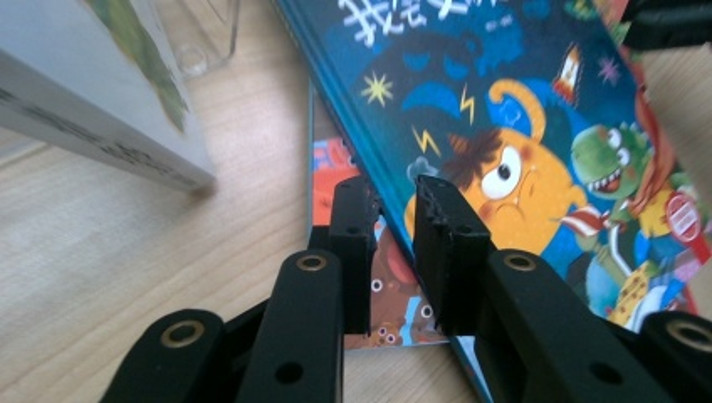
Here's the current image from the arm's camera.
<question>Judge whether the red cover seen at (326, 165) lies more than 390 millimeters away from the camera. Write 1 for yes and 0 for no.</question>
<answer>0</answer>
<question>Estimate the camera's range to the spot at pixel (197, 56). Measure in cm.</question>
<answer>Approximately 18.2 centimeters.</answer>
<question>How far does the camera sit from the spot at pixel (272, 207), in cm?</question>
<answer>Approximately 18.1 centimeters.</answer>
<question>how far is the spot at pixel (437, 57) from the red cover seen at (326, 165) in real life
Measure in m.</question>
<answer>Approximately 0.088 meters.</answer>
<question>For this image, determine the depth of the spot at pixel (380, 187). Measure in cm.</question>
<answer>Approximately 17.2 centimeters.</answer>
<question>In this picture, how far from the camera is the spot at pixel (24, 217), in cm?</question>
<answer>Approximately 14.7 centimeters.</answer>
